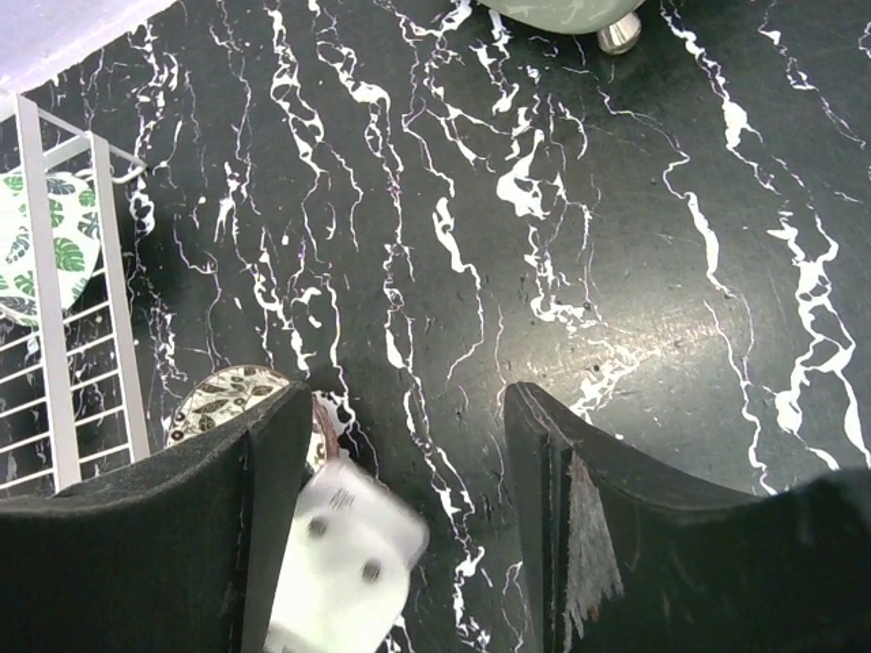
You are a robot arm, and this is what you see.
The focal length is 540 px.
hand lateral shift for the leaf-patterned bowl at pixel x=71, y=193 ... left by 10.0 inches
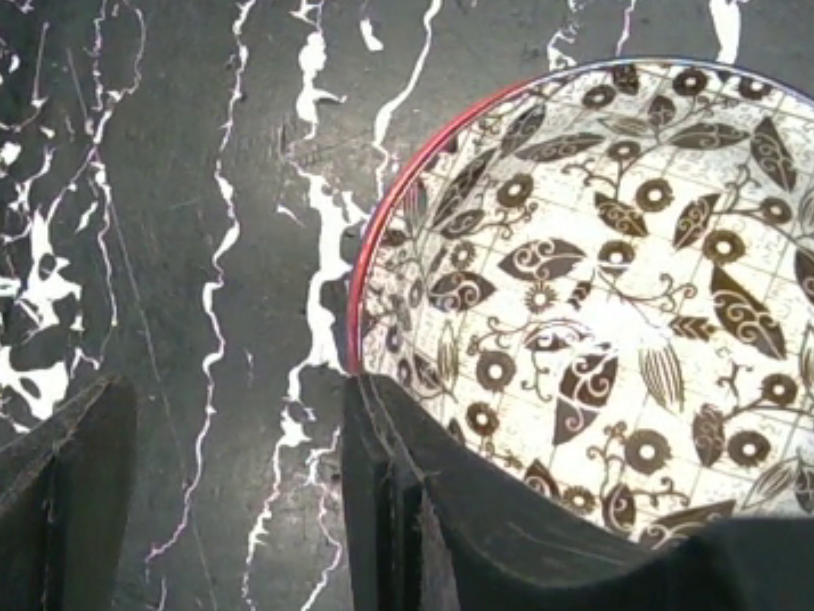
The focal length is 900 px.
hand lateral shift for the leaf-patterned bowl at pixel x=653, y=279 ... right by 3.9 inches
